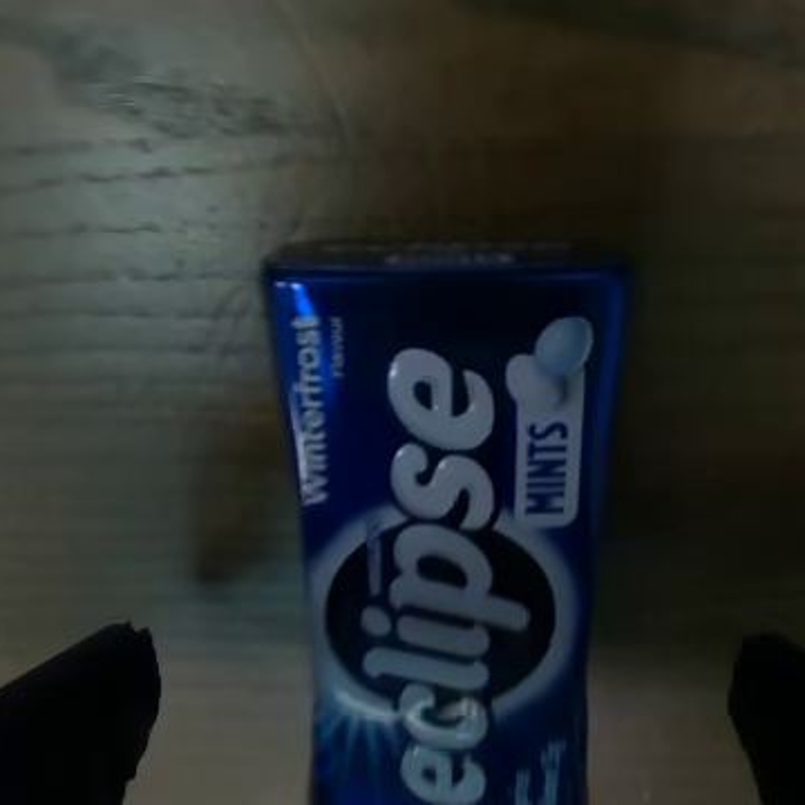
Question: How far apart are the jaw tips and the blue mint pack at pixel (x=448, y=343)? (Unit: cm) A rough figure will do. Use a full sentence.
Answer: The blue mint pack at pixel (x=448, y=343) sits 4 cm from the gripper's fingertips.

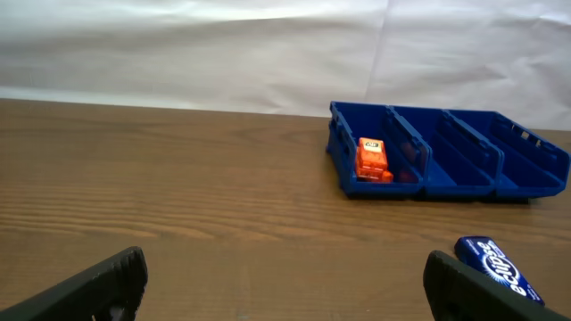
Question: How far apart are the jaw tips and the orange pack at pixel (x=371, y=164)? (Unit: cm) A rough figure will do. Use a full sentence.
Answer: The orange pack at pixel (x=371, y=164) sits 33 cm from the gripper's fingertips.

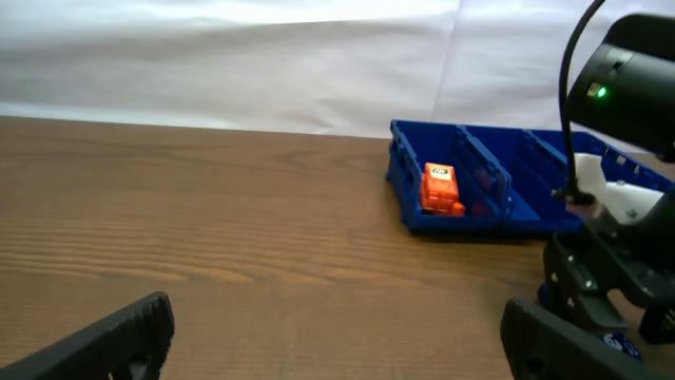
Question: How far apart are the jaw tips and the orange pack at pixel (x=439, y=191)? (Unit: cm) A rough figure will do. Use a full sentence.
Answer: The orange pack at pixel (x=439, y=191) sits 33 cm from the gripper's fingertips.

